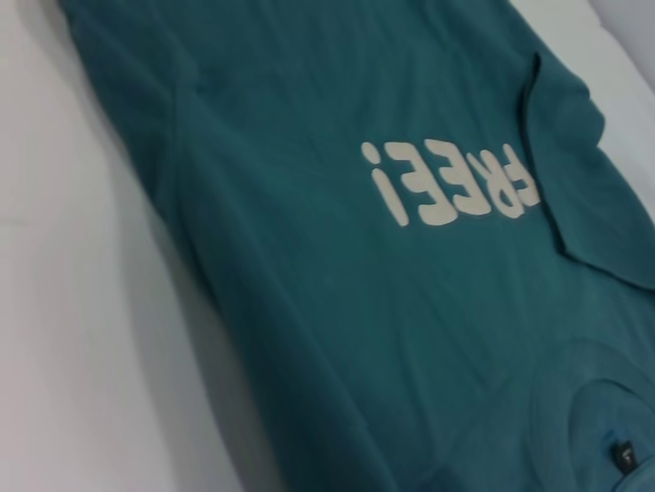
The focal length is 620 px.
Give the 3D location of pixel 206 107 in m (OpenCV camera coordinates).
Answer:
(-0.049, -0.061, 0.267)

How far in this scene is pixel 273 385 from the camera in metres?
0.212

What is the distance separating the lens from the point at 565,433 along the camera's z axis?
0.314m

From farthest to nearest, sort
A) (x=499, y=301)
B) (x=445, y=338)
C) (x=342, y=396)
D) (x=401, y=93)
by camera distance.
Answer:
1. (x=401, y=93)
2. (x=499, y=301)
3. (x=445, y=338)
4. (x=342, y=396)

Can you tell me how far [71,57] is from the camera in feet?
0.812

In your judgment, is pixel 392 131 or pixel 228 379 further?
pixel 392 131

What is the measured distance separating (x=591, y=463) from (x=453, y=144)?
0.658ft

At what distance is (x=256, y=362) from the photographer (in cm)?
21.5

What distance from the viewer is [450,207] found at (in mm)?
358

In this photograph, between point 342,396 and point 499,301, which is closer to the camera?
point 342,396

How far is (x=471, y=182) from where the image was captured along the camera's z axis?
0.389 metres

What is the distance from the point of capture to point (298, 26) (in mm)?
356

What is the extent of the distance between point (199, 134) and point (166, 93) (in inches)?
0.79

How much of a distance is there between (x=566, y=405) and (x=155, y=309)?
0.224 meters

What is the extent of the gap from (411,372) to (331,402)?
68 mm

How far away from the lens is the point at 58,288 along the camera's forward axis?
19.8cm

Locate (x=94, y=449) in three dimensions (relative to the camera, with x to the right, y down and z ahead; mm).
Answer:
(-65, 57, 181)

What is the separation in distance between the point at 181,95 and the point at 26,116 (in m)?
0.057

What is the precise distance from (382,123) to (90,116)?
17.3 cm

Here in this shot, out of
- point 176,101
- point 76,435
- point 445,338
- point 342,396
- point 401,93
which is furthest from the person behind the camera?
point 401,93

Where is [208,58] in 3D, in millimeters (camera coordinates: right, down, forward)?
(-52, -89, 292)

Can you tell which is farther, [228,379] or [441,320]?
[441,320]

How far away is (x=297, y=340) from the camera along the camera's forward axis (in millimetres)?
214
